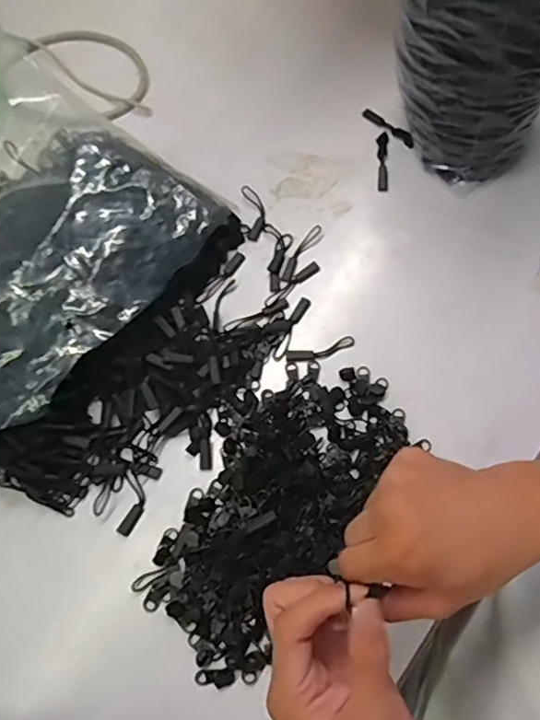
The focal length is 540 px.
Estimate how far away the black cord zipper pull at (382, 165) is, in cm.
52.4
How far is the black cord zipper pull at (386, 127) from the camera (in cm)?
53.7
